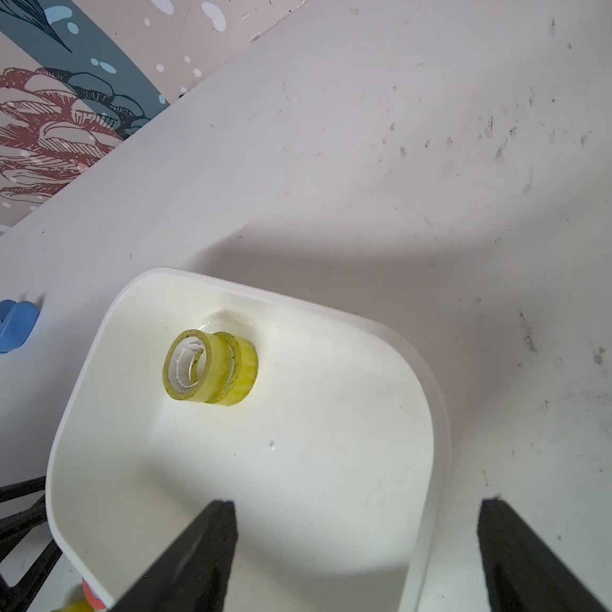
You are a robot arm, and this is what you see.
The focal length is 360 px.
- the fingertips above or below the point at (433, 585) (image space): above
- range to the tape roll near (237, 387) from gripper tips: 17.3 centimetres
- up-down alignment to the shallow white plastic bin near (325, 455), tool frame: down: 8.4 centimetres
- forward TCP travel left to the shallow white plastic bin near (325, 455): 9.8 centimetres
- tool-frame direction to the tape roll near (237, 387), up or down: down
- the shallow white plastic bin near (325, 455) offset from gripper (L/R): left: 1.8 centimetres
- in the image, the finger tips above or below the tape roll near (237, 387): below
